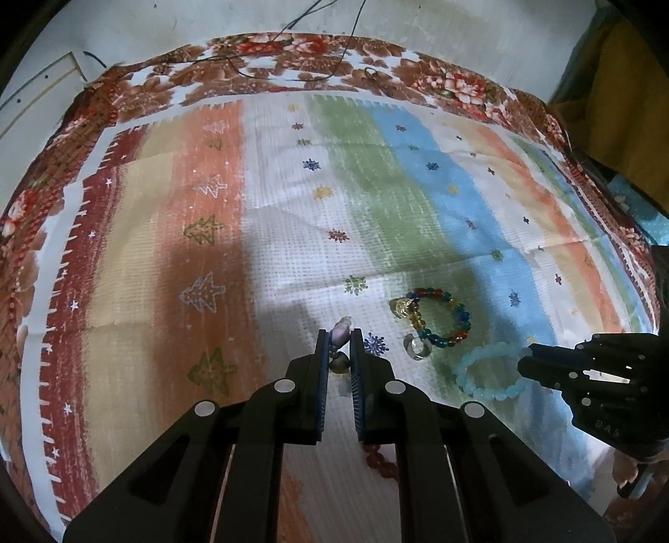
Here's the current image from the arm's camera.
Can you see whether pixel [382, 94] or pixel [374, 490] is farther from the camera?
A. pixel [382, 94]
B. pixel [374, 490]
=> A
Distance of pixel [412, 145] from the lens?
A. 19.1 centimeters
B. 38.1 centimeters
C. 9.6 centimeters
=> B
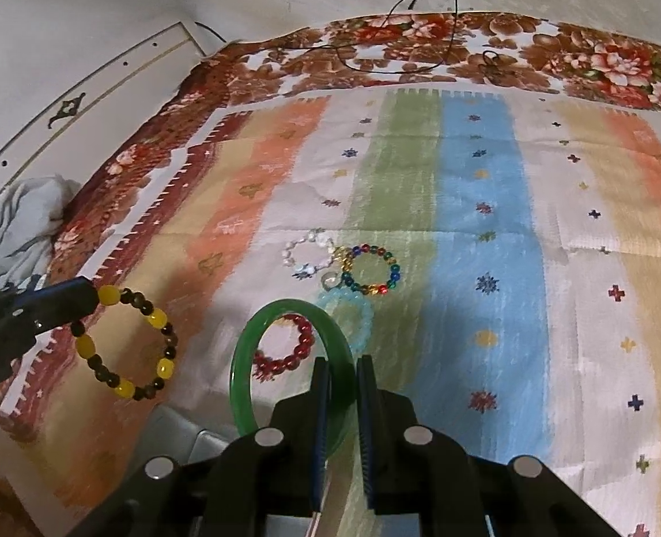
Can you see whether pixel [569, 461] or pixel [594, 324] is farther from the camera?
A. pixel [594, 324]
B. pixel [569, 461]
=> A
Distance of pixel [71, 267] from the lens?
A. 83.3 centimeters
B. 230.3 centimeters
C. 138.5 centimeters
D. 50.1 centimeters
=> D
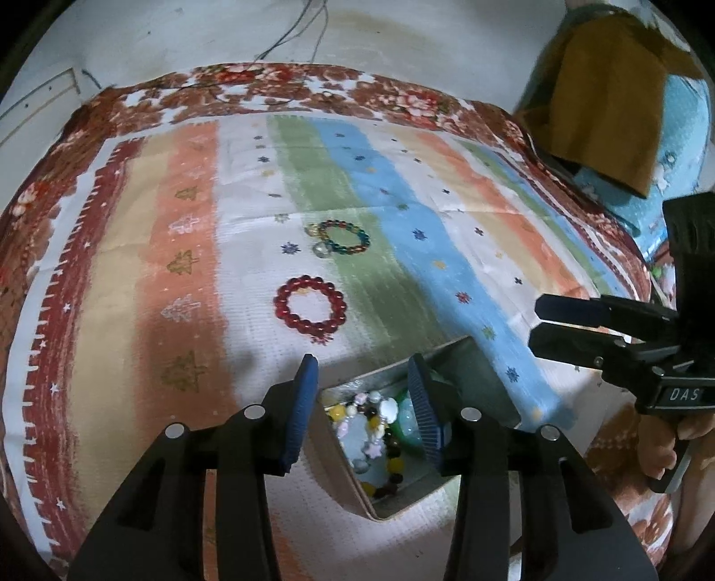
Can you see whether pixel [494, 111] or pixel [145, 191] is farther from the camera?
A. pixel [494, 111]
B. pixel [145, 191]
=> A
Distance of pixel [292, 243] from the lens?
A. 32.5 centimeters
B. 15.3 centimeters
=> A
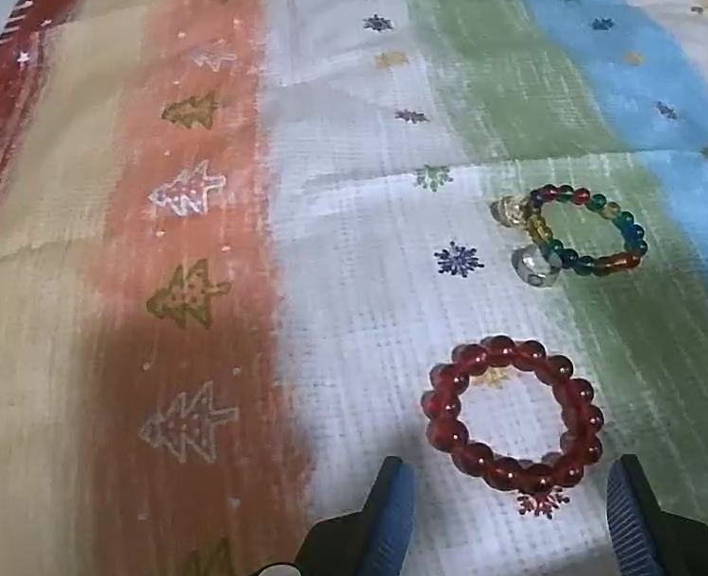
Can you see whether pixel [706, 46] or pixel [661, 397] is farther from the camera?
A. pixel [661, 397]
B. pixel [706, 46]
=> B
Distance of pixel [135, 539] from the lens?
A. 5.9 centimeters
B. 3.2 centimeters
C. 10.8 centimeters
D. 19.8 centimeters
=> D
